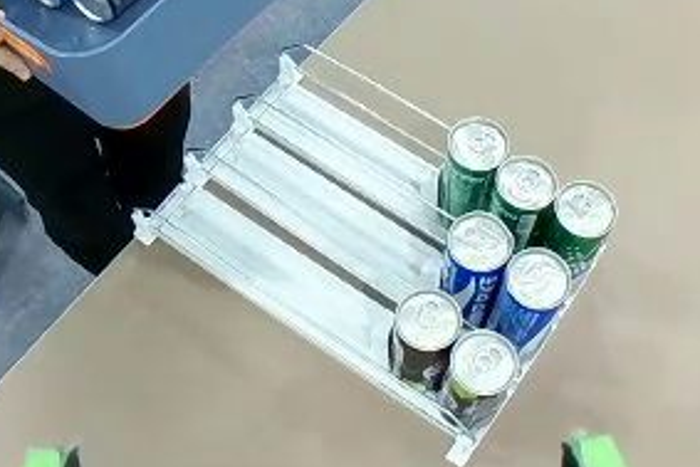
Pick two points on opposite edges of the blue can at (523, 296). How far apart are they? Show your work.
Actual span: about 4.6 cm
Endpoints: (503, 286), (556, 313)
Span in the image = sqrt((556 - 503)^2 + (313 - 286)^2) = 59 px
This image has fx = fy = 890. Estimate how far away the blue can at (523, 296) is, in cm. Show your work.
Distance from the camera = focal length * actual span / span in the image = 890 * 4.6 / 59 = 69.4 cm
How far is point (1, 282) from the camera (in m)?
1.81
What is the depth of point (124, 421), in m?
0.77
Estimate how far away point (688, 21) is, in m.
0.96
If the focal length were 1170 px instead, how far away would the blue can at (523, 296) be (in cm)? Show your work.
Distance from the camera = focal length * actual span / span in the image = 1170 * 4.6 / 59 = 91.2 cm
